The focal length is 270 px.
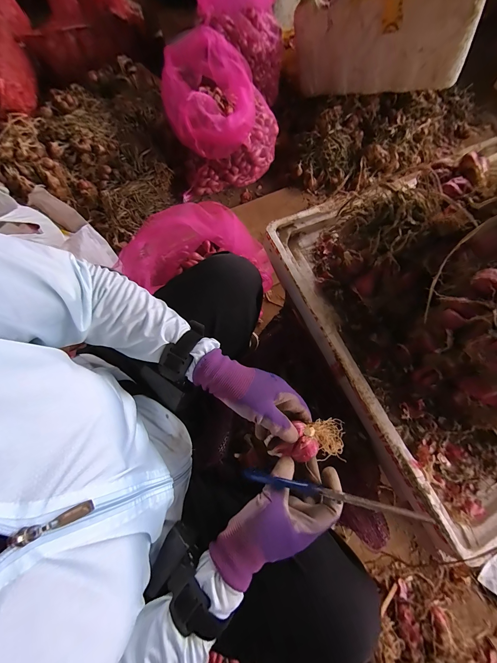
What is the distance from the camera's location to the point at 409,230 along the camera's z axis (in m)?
0.388

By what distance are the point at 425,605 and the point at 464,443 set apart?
0.502m

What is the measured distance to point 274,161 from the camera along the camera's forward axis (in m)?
1.043

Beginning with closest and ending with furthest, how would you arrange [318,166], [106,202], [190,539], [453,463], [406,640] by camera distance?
1. [190,539]
2. [453,463]
3. [406,640]
4. [106,202]
5. [318,166]

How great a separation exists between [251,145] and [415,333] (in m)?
0.831

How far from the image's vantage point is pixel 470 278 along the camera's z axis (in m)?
0.353

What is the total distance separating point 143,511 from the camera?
0.238 m

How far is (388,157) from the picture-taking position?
3.291 ft

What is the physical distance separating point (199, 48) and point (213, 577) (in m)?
1.228

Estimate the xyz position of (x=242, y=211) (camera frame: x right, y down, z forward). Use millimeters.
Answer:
(-25, -459, 1028)

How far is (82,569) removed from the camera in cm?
17.4

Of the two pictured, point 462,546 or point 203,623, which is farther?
point 462,546

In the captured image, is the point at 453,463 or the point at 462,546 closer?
the point at 462,546

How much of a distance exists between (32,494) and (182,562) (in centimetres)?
21.5

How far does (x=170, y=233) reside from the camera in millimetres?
683

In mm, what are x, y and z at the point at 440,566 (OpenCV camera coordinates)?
(471, 575, 661)

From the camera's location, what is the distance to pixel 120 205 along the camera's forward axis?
87.7cm

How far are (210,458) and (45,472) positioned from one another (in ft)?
1.049

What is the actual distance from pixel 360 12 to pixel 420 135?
432mm

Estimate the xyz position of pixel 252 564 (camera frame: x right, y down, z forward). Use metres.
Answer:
(0.004, 0.242, 0.280)

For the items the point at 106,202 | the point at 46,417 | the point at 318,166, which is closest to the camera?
the point at 46,417

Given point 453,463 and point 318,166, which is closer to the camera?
point 453,463

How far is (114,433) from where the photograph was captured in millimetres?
234
